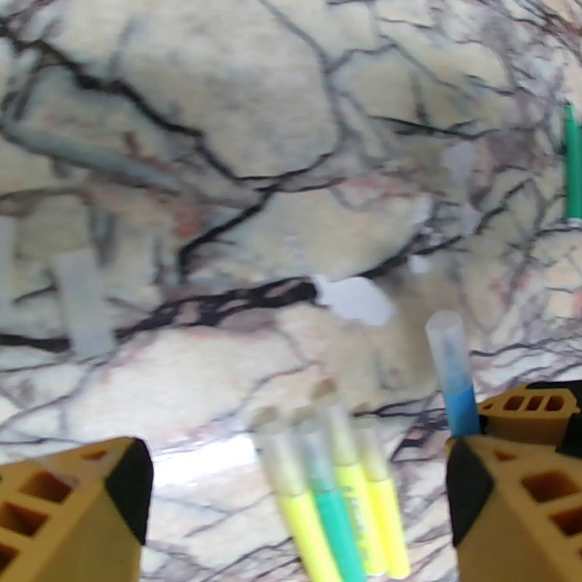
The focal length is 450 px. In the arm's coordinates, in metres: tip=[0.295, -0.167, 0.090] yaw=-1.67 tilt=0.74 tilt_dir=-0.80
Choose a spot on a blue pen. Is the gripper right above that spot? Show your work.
Blue pen: pixel (444, 329)
Where the gripper would land: (166, 372)
Gap right in the image ~ 0.098 m
Gap up in the image ~ 0.014 m
Image right, in the arm's axes = (cos(yaw), sin(yaw)) = (cos(-1.67), sin(-1.67)) = (-0.099, -0.995)
Image up, in the arm's axes = (-sin(yaw), cos(yaw)) = (0.995, -0.099)
Move = gap right * image right + gap up * image up = 0.098 * (-0.099, -0.995) + 0.014 * (0.995, -0.099) = (0.004, -0.099) m
New position = tip + move = (0.295, -0.167) + (0.004, -0.099) = (0.299, -0.266) m
Length of the move = sqrt(0.004**2 + (-0.099)**2) = 0.099 m
Lined up (within 0.02 m)? 0.099 >= 0.02, so no
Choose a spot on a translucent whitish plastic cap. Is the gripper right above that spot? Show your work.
Translucent whitish plastic cap: pixel (276, 439)
Where the gripper would land: (166, 372)
Gap right in the image ~ 0.044 m
Gap up in the image ~ -0.034 m
Image right, in the arm's axes = (cos(yaw), sin(yaw)) = (cos(-1.67), sin(-1.67)) = (-0.099, -0.995)
Image up, in the arm's axes = (-sin(yaw), cos(yaw)) = (0.995, -0.099)
Move = gap right * image right + gap up * image up = 0.044 * (-0.099, -0.995) + (-0.034) * (0.995, -0.099) = (-0.038, -0.040) m
New position = tip + move = (0.295, -0.167) + (-0.038, -0.040) = (0.257, -0.207) m
Length of the move = sqrt((-0.038)**2 + (-0.040)**2) = 0.055 m
Lined up (within 0.02 m)? 0.055 >= 0.02, so no
